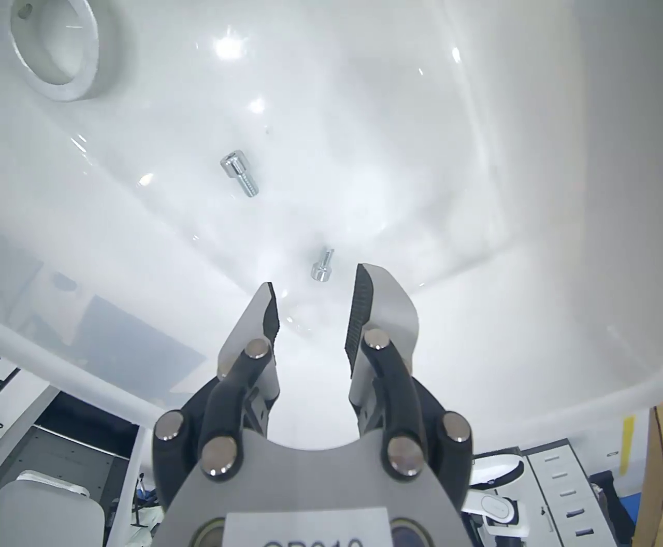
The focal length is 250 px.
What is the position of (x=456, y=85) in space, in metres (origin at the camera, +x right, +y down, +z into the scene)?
(0.060, -0.084, 0.107)

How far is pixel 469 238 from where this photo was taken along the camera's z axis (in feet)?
0.514

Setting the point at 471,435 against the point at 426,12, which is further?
the point at 426,12

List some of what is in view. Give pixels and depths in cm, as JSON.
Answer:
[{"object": "bin", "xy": [466, 154], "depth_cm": 12.5}]

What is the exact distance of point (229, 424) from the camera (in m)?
0.064

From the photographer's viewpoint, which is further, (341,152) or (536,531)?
(536,531)

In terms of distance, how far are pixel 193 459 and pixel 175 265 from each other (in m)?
0.147

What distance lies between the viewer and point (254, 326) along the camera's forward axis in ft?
0.329

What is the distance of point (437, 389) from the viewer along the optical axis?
275 millimetres

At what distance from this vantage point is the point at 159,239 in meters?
0.166

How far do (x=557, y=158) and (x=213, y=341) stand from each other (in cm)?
28.2

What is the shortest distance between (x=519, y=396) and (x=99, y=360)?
0.473 meters

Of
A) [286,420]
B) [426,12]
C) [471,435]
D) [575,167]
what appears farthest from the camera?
[286,420]

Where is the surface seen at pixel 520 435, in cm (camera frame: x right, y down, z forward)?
(29.4, 24.2, 35.2)

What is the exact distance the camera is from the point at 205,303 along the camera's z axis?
203mm

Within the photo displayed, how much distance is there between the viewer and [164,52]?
0.339 ft

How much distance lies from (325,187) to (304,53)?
61 mm

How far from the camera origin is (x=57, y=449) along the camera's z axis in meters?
0.444
